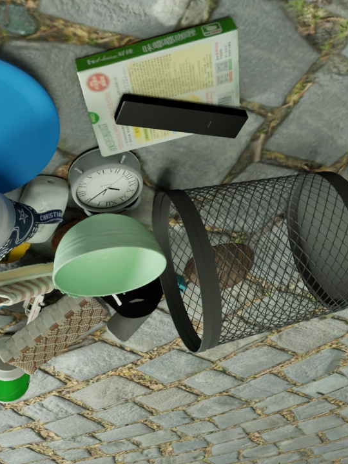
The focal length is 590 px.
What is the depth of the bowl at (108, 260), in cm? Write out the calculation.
Edge pixels: (54, 259), (166, 259)
Actual size across the line of sight ~ 14.9 cm
Size in pixels = 166 - 54 = 112 px
Distance from the camera = focal length * actual size / size in pixels = 590 * 14.9 / 112 = 78.5 cm
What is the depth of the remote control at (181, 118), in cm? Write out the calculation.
Edge pixels: (116, 107), (244, 124)
Actual size across the line of sight ~ 14.4 cm
Size in pixels = sqrt((244 - 116)**2 + (124 - 107)**2) = 129 px
Distance from the camera = focal length * actual size / size in pixels = 590 * 14.4 / 129 = 65.9 cm
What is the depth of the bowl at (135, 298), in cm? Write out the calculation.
Edge pixels: (101, 299), (160, 279)
Actual size across the line of sight ~ 9.8 cm
Size in pixels = sqrt((160 - 101)**2 + (299 - 279)**2) = 62 px
Distance from the camera = focal length * actual size / size in pixels = 590 * 9.8 / 62 = 93.3 cm
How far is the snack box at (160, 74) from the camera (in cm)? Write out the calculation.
Edge pixels: (86, 109), (238, 66)
Actual size across the line of sight ~ 17.5 cm
Size in pixels = sqrt((238 - 86)**2 + (109 - 66)**2) = 158 px
Distance from the camera = focal length * actual size / size in pixels = 590 * 17.5 / 158 = 65.3 cm
